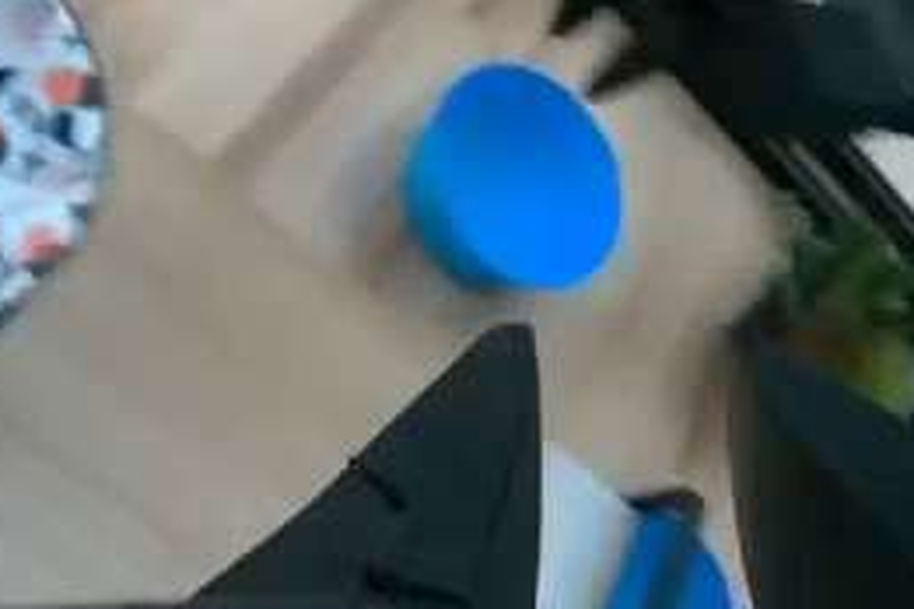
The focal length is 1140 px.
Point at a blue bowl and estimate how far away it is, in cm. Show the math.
Position in the image: (516, 173)
Edge pixels: (513, 64), (513, 288)
Size in the image = 288 - 64 = 224 px
Physical size: about 12.1 cm
Distance = focal length * physical size / size in the image = 1140 * 12.1 / 224 = 61.6 cm
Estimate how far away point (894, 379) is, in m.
0.67
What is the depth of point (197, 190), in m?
0.35
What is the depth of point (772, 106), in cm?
35.5
